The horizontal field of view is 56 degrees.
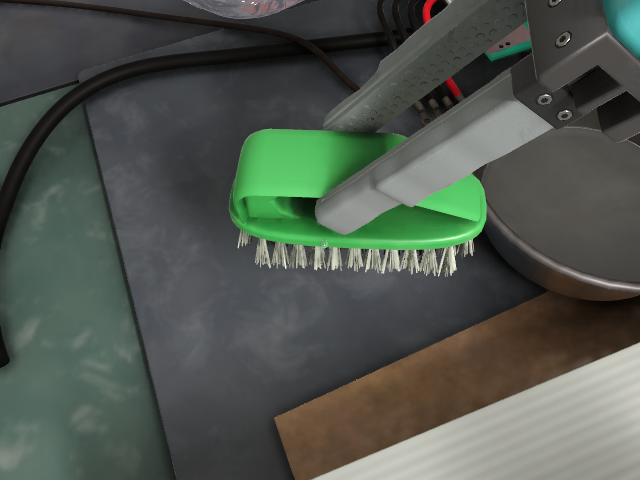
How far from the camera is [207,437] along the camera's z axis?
33.4cm

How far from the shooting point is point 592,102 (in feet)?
0.52

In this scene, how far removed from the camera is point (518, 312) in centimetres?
35.8

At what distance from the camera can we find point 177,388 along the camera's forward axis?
1.146ft

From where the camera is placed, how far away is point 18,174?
0.44 m

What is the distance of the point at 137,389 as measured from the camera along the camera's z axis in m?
0.37

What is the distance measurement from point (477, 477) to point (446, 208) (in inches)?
4.24

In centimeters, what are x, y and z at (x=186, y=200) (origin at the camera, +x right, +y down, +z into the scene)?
(-9.3, -2.7, 41.6)

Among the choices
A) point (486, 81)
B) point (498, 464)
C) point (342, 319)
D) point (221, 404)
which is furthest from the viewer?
point (486, 81)

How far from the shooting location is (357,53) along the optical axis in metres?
0.48

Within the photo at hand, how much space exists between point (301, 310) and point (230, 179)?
0.11 meters

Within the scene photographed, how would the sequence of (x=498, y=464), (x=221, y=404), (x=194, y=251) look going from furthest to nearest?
(x=194, y=251) → (x=221, y=404) → (x=498, y=464)

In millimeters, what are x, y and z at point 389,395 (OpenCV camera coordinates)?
(39, 88, 337)

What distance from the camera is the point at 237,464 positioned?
0.33 metres

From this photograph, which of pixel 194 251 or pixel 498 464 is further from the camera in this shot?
pixel 194 251

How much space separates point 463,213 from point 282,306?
0.496 ft

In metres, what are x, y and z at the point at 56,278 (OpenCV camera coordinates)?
(-0.181, 0.026, 0.410)

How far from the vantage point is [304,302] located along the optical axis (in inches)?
14.68

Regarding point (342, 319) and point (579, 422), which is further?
point (342, 319)

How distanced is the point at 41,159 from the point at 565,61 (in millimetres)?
421

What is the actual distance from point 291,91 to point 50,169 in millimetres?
194

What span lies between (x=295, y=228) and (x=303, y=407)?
0.12 m

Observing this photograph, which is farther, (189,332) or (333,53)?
(333,53)
